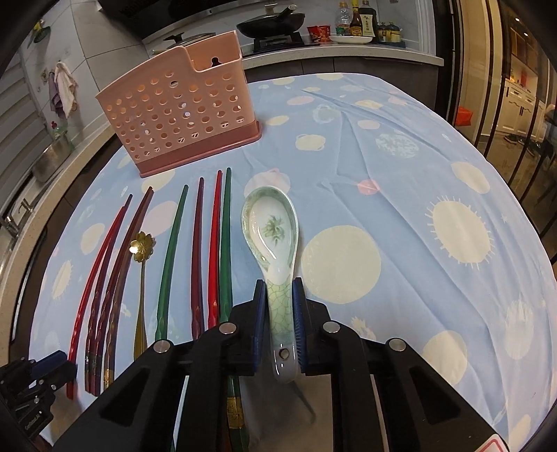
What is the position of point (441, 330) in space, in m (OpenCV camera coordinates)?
(0.095, 0.057, 0.091)

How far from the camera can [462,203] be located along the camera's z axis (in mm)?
140

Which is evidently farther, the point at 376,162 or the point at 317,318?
the point at 376,162

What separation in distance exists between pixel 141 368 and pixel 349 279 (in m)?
0.117

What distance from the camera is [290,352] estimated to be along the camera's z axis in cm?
10.0

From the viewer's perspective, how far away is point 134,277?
0.155 m

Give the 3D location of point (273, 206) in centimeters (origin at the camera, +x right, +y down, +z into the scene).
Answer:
(-0.5, -2.0, 15.6)

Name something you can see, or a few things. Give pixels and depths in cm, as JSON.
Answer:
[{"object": "holder", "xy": [174, 114], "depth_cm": 20.0}]

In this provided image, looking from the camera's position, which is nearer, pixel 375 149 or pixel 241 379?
pixel 241 379

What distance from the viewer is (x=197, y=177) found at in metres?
0.223

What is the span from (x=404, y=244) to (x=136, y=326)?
0.204 metres

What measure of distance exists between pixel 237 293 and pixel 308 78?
482 millimetres

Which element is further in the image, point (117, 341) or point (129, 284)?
point (129, 284)

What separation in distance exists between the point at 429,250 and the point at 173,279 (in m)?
0.186

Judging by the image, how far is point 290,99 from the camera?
32.5cm

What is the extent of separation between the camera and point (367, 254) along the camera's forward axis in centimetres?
13.2

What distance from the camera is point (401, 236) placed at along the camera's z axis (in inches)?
5.30

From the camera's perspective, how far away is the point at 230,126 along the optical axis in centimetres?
23.0
